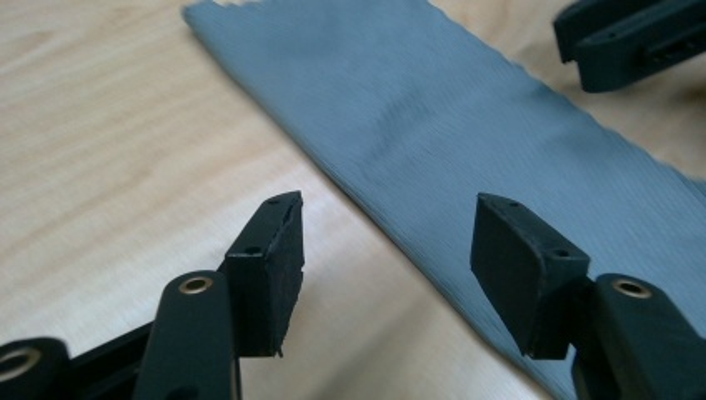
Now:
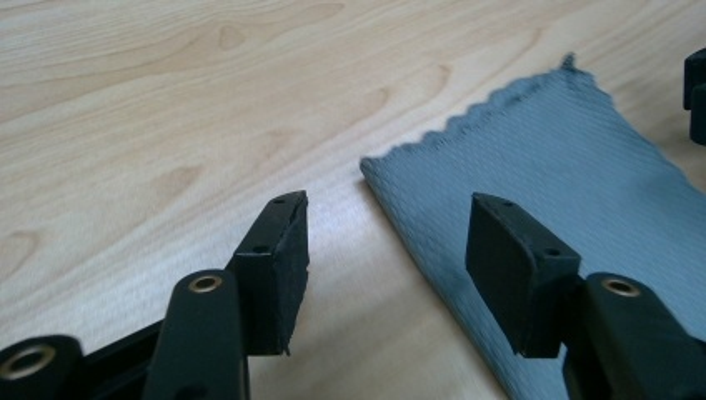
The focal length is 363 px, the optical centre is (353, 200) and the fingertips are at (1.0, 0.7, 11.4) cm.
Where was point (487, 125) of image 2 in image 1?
out of view
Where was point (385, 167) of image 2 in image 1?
[210, 17]
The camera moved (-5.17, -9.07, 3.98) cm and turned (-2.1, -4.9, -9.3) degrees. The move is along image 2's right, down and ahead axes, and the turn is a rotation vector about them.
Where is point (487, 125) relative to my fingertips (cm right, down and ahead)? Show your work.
Match in image 1: out of view, so can't triangulate
Estimated depth ≈ 15.4 cm
Right of the camera = (x - centre x) × depth / focal length = (487 - 353) × 15.4 / 363 = 5.7 cm
Down from the camera = (y - centre y) × depth / focal length = (125 - 200) × 15.4 / 363 = -3.2 cm
Offset = (right, down, depth) - fingertips = (5.7, -3.2, 15.4) - (1.0, 0.7, 11.4) = (4.7, -3.9, 4.0) cm
Between the fingers? no
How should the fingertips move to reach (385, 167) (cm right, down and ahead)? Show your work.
Match in image 1: (210, 17)
Lens distortion: small
With the camera's turn undone = (210, 17) rotated by (2.1, 4.9, 9.3) degrees = (274, -13)
Disparity in y = -13 - 167 = -180 px
Pixels from centre = -13 - 200 = -213 px
Depth = (focal length × move down - pixels from centre × move ahead) / disparity = (363 × (-9.07) - (-213) × 3.98) / (-180) = (-3292.41 - (-847.74)) / (-180) = -2444.67 / (-180) = 13.6 cm
Right of the camera = (x - centre x) × depth / focal length = (385 - 353) × 13.6 / 363 = 1.2 cm
Down from the camera = (y - centre y) × depth / focal length = (167 - 200) × 13.6 / 363 = -1.2 cm
Offset = (right, down, depth) - fingertips = (1.2, -1.2, 13.6) - (1.0, 0.7, 11.4) = (0.2, -1.9, 2.2) cm
Between the fingers? no
